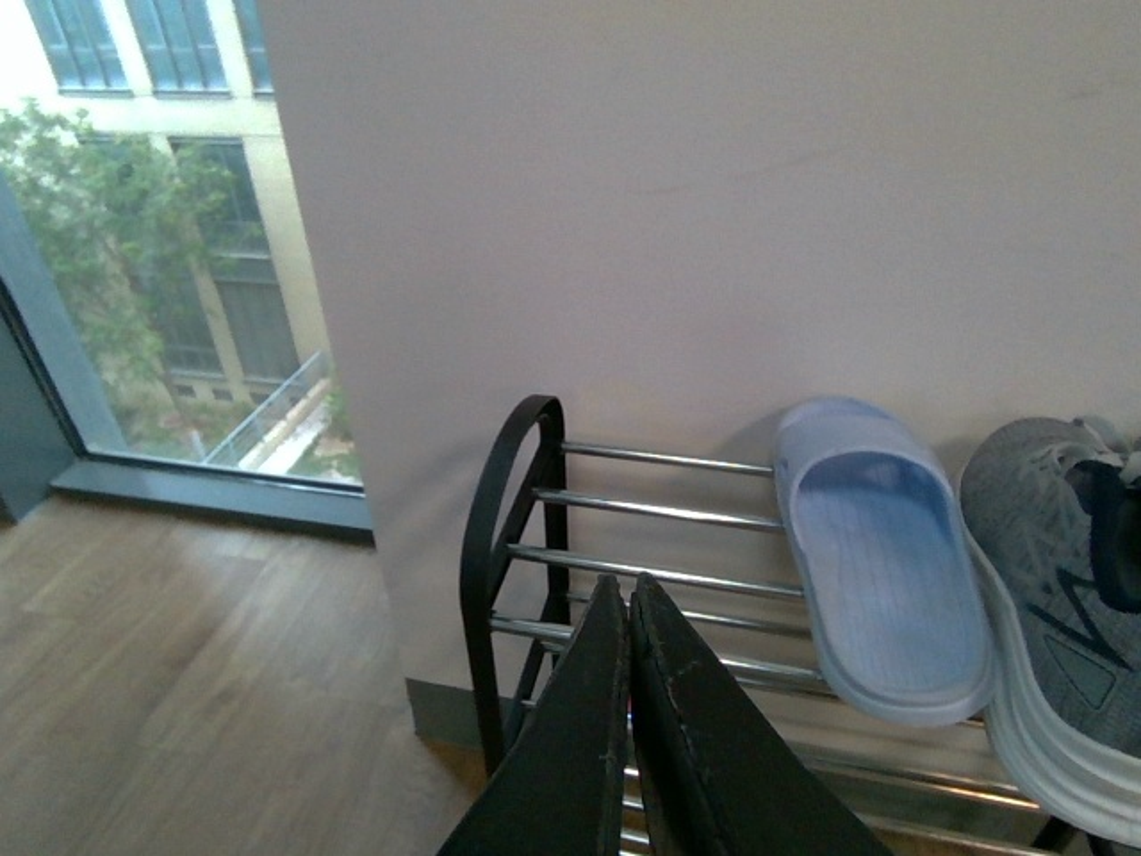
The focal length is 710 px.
<question>In photo terms, if a rope tied to the sneaker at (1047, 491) is pulled rightwards, does the sneaker move away from the centre or toward the centre?
1. away from the centre
2. toward the centre</question>
<answer>1.</answer>
<question>Pushing it toward the image centre, which direction does the sneaker go: right or left?
1. right
2. left</question>
<answer>2.</answer>
<question>If I push the slipper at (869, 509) from its right side, will it move away from the centre or toward the centre of the photo?
1. toward the centre
2. away from the centre</question>
<answer>1.</answer>
